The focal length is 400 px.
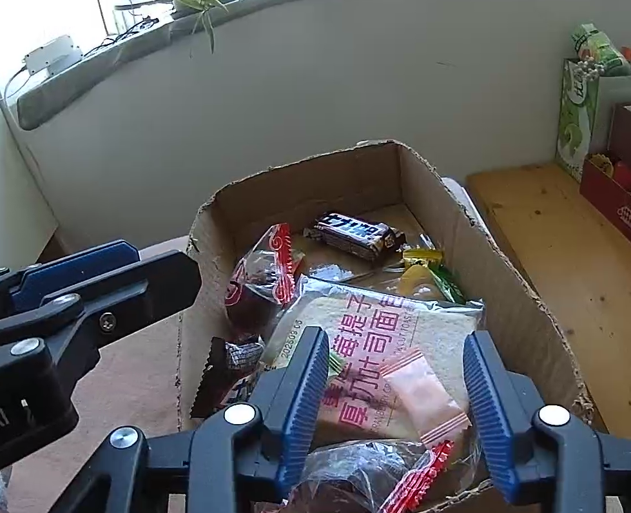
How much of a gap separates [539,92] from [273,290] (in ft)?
2.35

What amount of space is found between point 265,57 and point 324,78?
113mm

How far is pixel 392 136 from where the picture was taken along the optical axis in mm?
725

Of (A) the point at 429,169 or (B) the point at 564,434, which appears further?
(A) the point at 429,169

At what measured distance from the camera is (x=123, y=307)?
10.2cm

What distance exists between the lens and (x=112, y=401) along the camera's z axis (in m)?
0.26

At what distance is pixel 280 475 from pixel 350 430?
10.6cm

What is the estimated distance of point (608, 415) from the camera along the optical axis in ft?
1.17

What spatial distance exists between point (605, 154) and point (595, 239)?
0.20 m

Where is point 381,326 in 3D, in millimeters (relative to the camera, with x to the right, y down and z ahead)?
(33, 35, 196)

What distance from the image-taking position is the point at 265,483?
0.227 feet

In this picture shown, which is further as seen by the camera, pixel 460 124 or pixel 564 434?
pixel 460 124

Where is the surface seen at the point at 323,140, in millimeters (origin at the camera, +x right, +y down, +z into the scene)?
(12, -218, 727)

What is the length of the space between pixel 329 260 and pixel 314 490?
7.64 inches

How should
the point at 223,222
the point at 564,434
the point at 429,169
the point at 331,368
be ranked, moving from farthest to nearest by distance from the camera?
the point at 223,222, the point at 429,169, the point at 331,368, the point at 564,434

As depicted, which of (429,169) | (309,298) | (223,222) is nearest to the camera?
(309,298)

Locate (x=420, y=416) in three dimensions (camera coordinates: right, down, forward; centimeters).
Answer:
(4.4, 7.2, 16.3)

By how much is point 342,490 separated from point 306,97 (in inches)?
25.92

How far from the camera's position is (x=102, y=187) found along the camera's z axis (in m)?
0.77

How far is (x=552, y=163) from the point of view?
2.458 feet

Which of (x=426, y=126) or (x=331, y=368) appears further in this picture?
(x=426, y=126)

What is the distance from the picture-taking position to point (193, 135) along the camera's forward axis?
70.7cm

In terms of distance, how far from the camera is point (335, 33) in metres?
0.60
